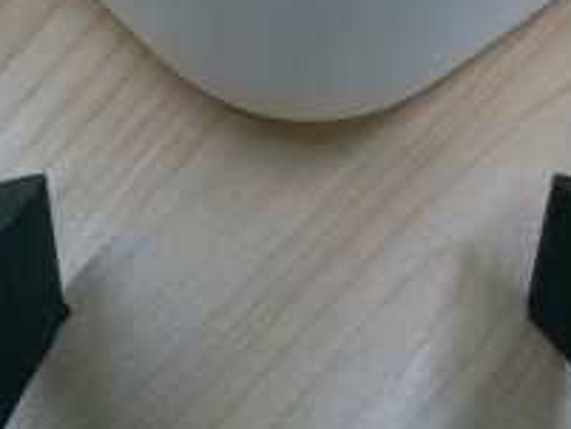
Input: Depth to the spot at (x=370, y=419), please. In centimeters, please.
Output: 10.8 centimeters
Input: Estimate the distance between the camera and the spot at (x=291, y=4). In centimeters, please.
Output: 8.4 centimeters
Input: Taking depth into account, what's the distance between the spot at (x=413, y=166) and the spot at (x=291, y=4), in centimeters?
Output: 5.5 centimeters
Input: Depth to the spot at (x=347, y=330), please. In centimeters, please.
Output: 11.4 centimeters
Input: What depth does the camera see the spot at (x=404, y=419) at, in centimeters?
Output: 10.8 centimeters
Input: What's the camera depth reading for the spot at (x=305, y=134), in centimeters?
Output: 13.0 centimeters
